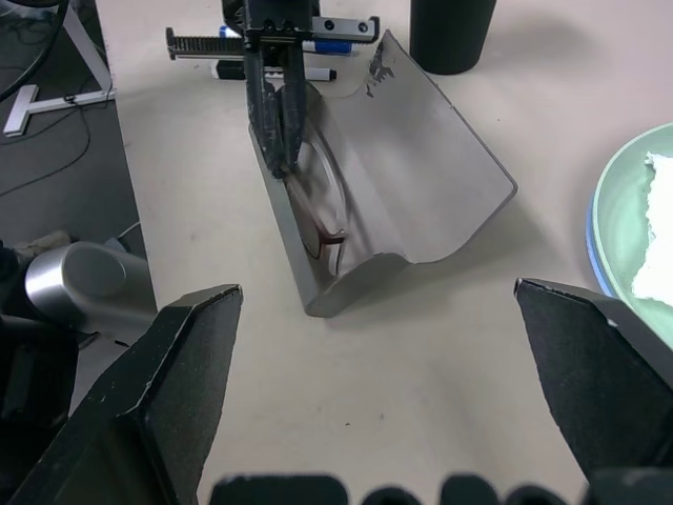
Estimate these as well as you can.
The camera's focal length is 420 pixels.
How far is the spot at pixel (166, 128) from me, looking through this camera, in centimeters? Around 32.8 cm
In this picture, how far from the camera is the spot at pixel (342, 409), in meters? Around 0.205 m
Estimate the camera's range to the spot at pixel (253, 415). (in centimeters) Around 20.7 cm
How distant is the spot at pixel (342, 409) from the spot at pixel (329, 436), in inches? Around 0.5 in
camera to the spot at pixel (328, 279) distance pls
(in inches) Around 8.9 in
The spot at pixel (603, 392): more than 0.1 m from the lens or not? Nope
